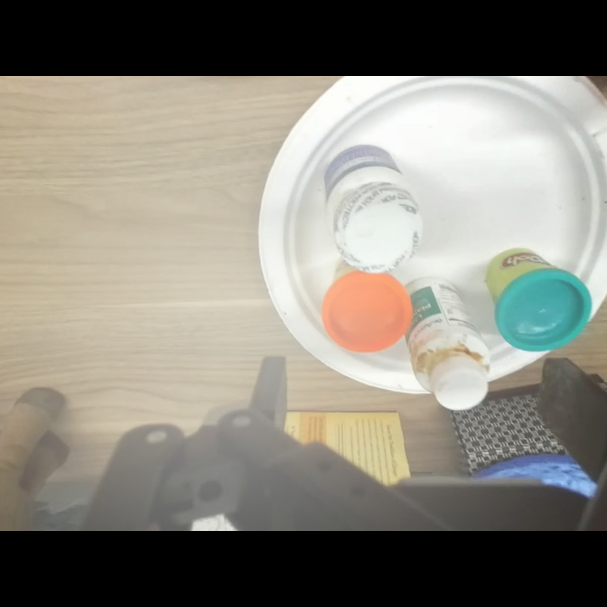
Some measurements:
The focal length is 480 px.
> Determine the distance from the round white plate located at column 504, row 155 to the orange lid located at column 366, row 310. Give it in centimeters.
Straight line: 12.1cm.
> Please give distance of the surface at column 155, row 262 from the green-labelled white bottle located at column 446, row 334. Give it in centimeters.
Roughly 19.1cm in a straight line.
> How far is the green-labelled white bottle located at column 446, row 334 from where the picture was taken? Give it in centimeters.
I'd estimate 24.8cm.
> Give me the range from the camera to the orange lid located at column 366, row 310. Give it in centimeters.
About 26.7cm.
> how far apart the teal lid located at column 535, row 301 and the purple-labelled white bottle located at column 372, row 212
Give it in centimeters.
Roughly 12.0cm.
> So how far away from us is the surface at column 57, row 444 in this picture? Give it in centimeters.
Estimated at 39.2cm.
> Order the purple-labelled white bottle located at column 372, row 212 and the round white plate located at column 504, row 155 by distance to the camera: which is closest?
The purple-labelled white bottle is nearer.
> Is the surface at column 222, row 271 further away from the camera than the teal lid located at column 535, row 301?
Yes
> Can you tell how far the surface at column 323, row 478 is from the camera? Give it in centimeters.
About 8.7cm.
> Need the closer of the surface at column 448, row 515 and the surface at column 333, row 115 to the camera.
Pretty sure it's the surface at column 448, row 515.
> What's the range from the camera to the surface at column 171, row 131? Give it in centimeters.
The surface at column 171, row 131 sits about 27.8cm away.
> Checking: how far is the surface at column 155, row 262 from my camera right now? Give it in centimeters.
About 31.8cm from the camera.
